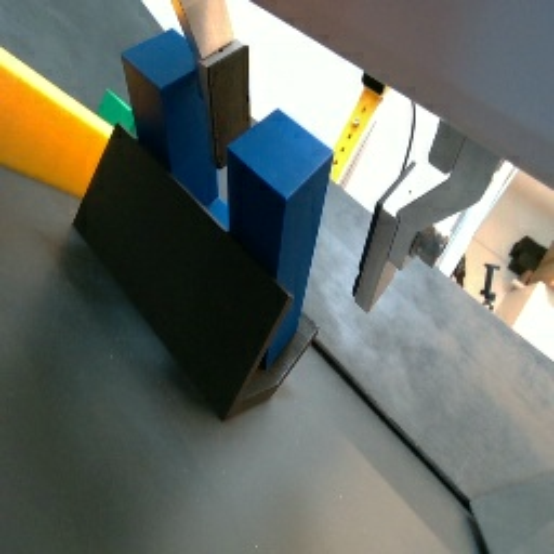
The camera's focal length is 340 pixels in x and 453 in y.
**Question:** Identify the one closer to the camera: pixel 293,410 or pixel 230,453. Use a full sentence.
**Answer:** Of pixel 293,410 and pixel 230,453, the shallower in depth is pixel 230,453.

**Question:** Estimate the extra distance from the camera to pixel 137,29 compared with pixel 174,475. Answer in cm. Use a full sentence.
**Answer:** The range offset of pixel 137,29 beyond pixel 174,475 is 44.7 cm.

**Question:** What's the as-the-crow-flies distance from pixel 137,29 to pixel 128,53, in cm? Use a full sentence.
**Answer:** Between pixel 137,29 and pixel 128,53, the distance is 48.3 cm.

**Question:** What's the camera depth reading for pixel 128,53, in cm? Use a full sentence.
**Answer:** The image puts pixel 128,53 at a depth of 15.3 cm.

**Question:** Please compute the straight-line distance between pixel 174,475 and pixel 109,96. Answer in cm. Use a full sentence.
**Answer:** Taking depth into account, pixel 174,475 and pixel 109,96 are 39.8 cm apart.

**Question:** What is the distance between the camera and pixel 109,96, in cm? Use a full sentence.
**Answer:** From the viewpoint of this photo, pixel 109,96 is 39.9 cm away.

